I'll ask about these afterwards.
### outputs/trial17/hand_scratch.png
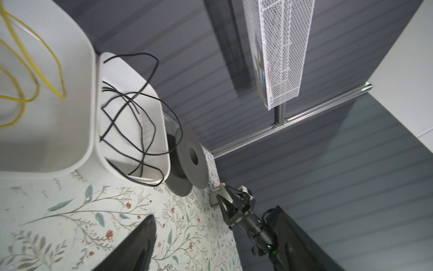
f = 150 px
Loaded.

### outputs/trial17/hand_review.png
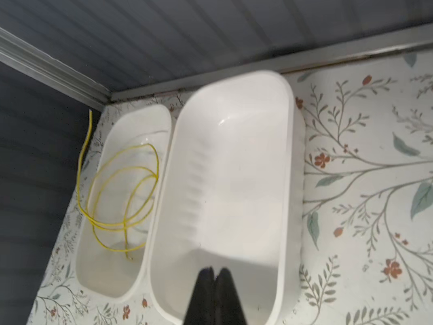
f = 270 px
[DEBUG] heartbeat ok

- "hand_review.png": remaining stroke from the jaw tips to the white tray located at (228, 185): 221 mm
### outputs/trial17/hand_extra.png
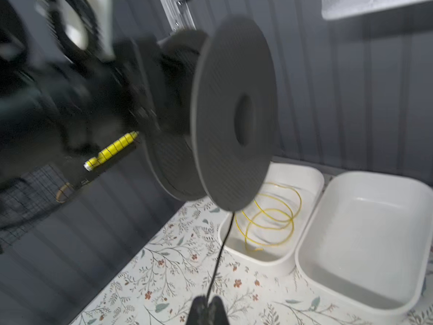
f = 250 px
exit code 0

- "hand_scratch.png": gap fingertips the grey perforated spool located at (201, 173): 408 mm
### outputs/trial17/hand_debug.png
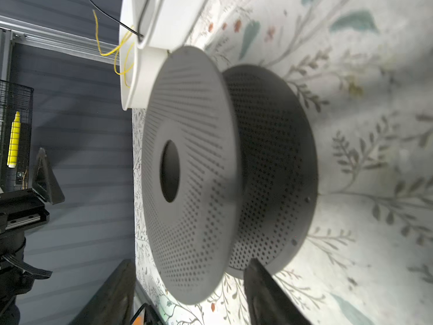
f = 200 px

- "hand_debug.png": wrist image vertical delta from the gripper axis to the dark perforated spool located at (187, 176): 12 mm up
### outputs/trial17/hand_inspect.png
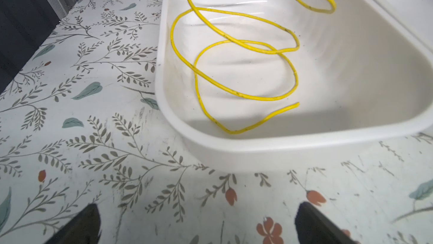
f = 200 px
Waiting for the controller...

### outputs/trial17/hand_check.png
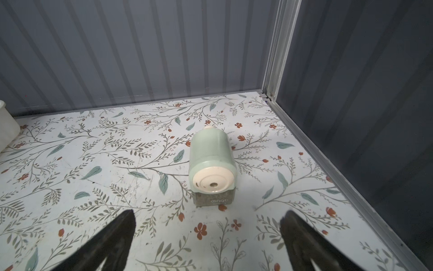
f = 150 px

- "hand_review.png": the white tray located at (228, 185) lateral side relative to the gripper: right
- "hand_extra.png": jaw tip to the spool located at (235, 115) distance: 203 mm
